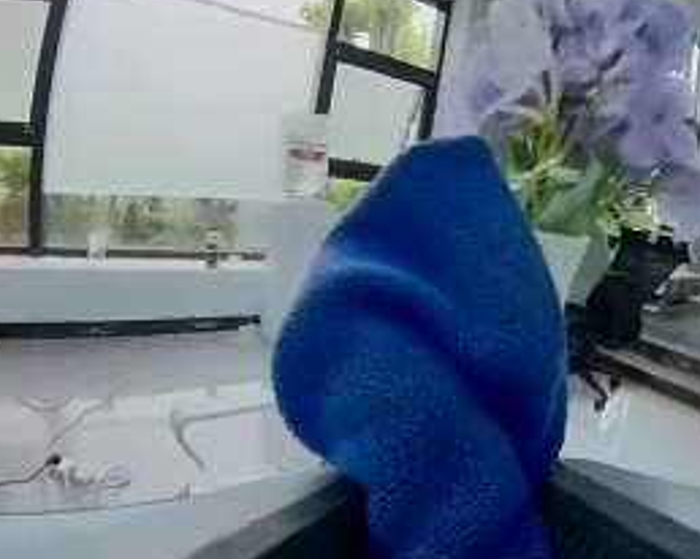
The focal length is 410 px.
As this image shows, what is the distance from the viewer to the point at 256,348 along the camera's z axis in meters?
2.360

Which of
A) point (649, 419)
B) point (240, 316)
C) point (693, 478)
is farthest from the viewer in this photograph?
point (240, 316)

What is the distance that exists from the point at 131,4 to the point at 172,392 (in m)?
2.205

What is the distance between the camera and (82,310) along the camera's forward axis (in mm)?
2190

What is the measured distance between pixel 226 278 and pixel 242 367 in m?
0.581

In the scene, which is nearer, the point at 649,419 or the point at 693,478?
the point at 693,478

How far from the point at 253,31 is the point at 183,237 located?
1.413 metres

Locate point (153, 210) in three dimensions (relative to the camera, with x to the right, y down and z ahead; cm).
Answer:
(-125.9, -42.3, 258.6)

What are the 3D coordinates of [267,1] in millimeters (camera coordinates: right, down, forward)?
(-627, -1814, 2447)

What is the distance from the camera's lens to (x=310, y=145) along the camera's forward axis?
2200 millimetres

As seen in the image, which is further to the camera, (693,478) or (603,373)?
(603,373)

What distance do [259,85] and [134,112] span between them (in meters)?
0.797

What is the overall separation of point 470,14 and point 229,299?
8.835 feet

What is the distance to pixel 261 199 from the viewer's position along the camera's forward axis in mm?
2820

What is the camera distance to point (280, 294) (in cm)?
231.0

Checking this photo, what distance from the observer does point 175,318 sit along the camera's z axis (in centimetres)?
240.1

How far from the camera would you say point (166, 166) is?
8.337ft

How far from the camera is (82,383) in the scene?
1820mm

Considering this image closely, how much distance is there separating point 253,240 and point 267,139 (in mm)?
695

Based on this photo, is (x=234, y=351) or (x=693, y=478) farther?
(x=234, y=351)

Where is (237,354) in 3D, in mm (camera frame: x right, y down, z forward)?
(-622, 406, 2285)

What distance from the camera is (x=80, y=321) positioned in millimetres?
2200

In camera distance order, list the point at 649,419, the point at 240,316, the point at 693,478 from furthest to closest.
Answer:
the point at 240,316
the point at 649,419
the point at 693,478
